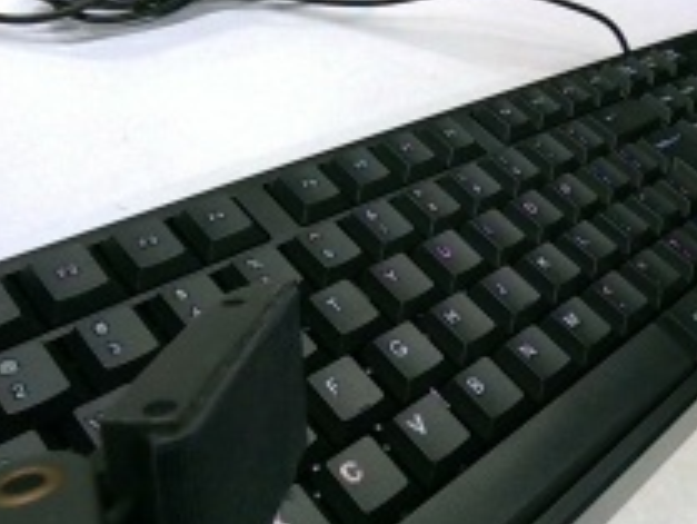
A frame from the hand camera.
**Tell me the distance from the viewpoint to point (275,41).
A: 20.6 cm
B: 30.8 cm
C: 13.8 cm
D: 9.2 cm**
B: 30.8 cm

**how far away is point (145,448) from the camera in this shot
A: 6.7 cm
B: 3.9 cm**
A: 6.7 cm

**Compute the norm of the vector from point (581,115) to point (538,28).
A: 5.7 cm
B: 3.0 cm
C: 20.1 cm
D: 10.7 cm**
D: 10.7 cm

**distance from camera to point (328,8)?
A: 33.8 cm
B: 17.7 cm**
A: 33.8 cm

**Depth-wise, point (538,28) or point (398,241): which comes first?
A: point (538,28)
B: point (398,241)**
B: point (398,241)

